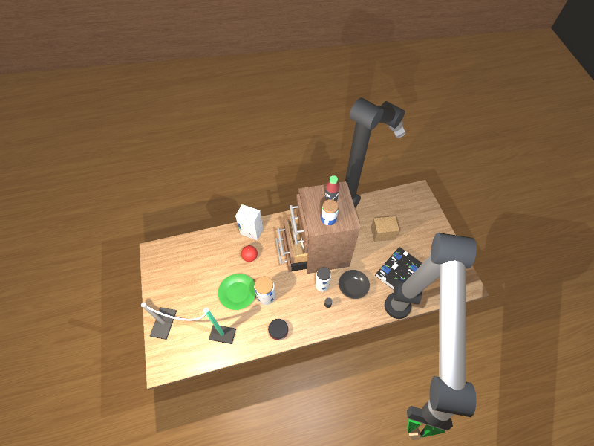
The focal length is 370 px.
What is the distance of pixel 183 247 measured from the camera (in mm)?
1811

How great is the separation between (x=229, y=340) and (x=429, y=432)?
2.732 ft

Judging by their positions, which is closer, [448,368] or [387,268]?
[448,368]

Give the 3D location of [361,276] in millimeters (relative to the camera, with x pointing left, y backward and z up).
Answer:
(-298, -1708, -243)

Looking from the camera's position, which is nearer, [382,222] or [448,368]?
[448,368]

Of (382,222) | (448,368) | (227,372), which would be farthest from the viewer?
(227,372)

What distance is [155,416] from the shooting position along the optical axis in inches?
83.73

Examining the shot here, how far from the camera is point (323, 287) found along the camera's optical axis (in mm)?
1635

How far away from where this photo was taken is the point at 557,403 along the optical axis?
2.155 m

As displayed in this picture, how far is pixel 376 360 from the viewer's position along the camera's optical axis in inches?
89.67

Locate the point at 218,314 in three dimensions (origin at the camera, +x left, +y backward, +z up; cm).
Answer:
(34.5, -164.1, -40.0)

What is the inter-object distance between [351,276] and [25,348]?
2.101 meters

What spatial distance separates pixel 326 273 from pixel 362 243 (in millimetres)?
330

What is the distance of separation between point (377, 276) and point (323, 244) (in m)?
0.371

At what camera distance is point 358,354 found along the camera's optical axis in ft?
7.532

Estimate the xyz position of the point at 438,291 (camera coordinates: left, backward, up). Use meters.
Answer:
(-0.641, -1.692, -0.308)

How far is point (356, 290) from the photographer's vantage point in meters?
1.691

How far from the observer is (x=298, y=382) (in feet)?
7.273

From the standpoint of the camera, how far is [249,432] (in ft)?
6.836

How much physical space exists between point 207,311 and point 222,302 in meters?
0.348

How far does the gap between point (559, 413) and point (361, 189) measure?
186.2cm

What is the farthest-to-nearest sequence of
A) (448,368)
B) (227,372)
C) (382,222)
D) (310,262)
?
(227,372) → (382,222) → (310,262) → (448,368)

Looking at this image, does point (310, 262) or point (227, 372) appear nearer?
point (310, 262)
